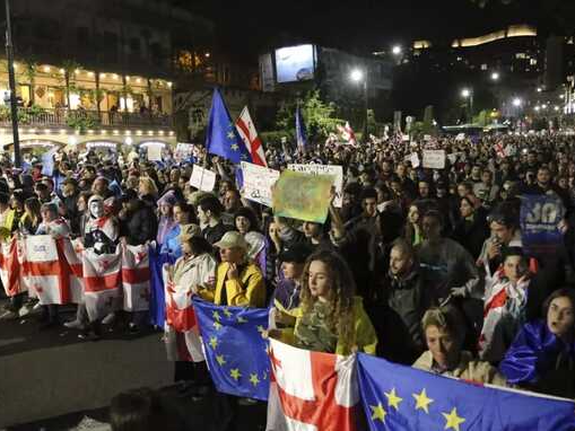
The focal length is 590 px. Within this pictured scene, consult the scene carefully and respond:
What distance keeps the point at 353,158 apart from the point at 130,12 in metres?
28.7

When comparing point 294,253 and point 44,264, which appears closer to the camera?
point 294,253

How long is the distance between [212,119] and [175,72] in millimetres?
38083

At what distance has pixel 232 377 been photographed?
4895 millimetres

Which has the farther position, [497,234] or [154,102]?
[154,102]

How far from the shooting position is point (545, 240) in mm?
5412

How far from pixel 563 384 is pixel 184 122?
144 ft

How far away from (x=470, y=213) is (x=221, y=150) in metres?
3.80

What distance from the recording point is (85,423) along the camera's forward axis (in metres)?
5.02

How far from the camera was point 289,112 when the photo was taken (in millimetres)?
48712

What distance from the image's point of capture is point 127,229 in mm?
7779

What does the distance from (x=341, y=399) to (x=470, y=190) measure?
16.9 feet

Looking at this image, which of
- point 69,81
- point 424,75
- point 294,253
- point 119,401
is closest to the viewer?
point 119,401

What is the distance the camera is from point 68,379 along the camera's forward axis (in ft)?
19.7

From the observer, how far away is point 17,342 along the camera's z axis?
718 cm

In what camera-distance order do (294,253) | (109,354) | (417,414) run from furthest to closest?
(109,354) > (294,253) > (417,414)

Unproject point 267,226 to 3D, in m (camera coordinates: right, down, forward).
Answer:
(-0.30, 0.16, 8.49)

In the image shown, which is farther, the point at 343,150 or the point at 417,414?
the point at 343,150

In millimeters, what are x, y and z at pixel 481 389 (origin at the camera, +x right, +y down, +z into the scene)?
(1058, 951, 3222)

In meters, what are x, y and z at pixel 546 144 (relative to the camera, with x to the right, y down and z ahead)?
(12.88, -3.52, 29.55)

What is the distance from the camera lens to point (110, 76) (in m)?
39.3

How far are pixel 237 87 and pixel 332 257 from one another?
47708 mm

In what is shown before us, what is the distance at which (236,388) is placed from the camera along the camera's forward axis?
4.88m
